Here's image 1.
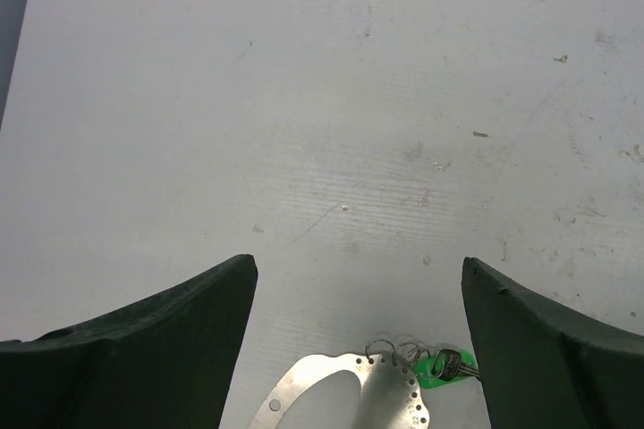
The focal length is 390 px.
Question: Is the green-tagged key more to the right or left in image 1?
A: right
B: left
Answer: A

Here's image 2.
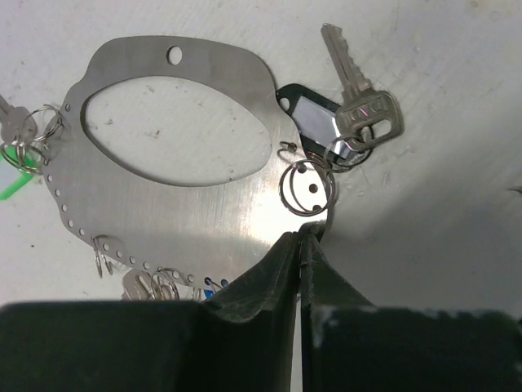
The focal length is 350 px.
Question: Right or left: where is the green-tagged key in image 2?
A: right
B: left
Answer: B

